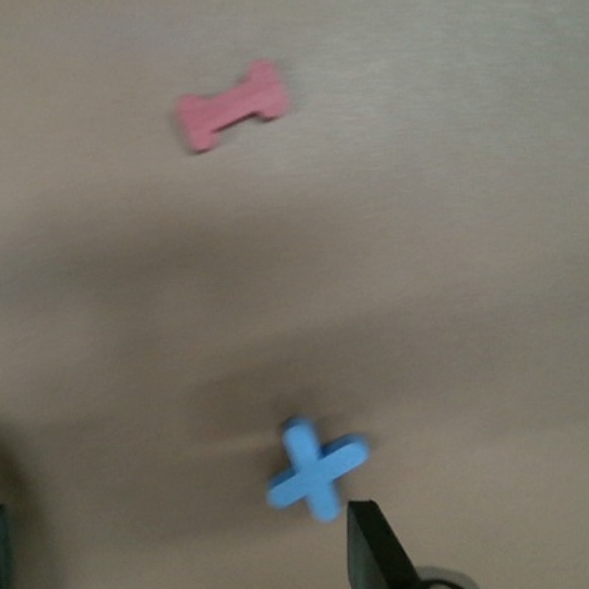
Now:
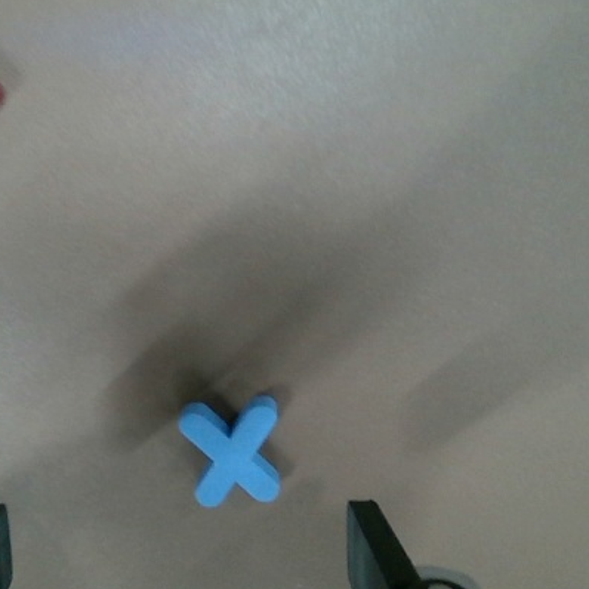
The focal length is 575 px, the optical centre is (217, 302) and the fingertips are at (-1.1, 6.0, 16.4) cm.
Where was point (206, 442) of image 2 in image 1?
[299, 454]
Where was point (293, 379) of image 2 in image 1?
[390, 432]
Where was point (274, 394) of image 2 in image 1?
[370, 437]
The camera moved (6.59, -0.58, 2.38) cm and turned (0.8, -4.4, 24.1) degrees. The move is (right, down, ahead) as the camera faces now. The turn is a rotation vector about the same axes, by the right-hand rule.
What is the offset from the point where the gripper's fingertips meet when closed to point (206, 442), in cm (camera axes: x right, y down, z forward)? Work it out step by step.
In image 1: (299, 454)
Lens distortion: small
Without the rotation = (299, 454) rotated by (-0.8, 4.4, -24.1) degrees = (402, 408)
Disparity in x = 402 - 206 = 196 px
Pixels from centre = 402 - 217 = 185 px
Depth = (focal length * move right - pixels from centre * move ahead) / disparity = (575 * 6.59 - 185 * 2.38) / 196 = (3789.25 - 440.3) / 196 = 3348.95 / 196 = 17.1 cm
Right of the camera = (x - centre x) * depth / focal length = (206 - 217) * 17.1 / 575 = -0.3 cm
Down from the camera = (y - centre y) * depth / focal length = (442 - 302) * 17.1 / 575 = 4.2 cm
Offset = (right, down, depth) - fingertips = (-0.3, 4.2, 17.1) - (-1.1, 6.0, 16.4) = (0.8, -1.8, 0.7) cm
Between the fingers? maybe
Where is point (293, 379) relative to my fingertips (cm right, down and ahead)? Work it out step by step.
In image 1: (390, 432)
Lens distortion: small
Without the rotation = (390, 432) rotated by (-0.8, 4.4, -24.1) degrees = (480, 350)
Disparity in x = 480 - 293 = 187 px
Pixels from centre = 480 - 217 = 263 px
Depth = (focal length * move right - pixels from centre * move ahead) / disparity = (575 * 6.59 - 263 * 2.38) / 187 = (3789.25 - 625.94) / 187 = 3163.31 / 187 = 16.9 cm
Right of the camera = (x - centre x) * depth / focal length = (293 - 217) * 16.9 / 575 = 2.2 cm
Down from the camera = (y - centre y) * depth / focal length = (379 - 302) * 16.9 / 575 = 2.3 cm
Offset = (right, down, depth) - fingertips = (2.2, 2.3, 16.9) - (-1.1, 6.0, 16.4) = (3.3, -3.7, 0.5) cm
Between the fingers? no
